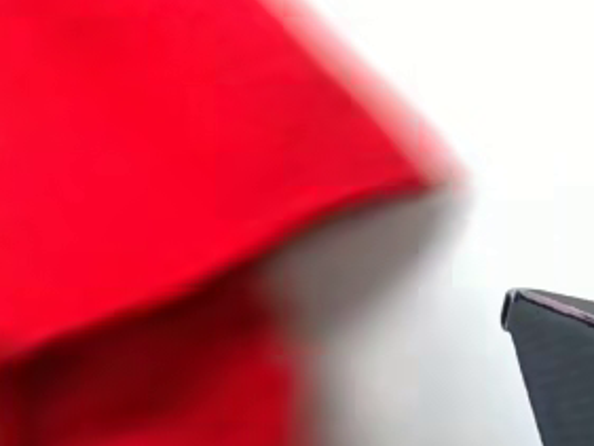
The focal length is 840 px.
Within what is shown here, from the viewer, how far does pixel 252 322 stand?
142 mm

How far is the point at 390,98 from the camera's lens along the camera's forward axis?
0.162 metres

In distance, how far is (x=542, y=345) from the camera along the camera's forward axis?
0.329ft

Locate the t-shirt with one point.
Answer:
[1, 151]

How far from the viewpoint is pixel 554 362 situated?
98mm
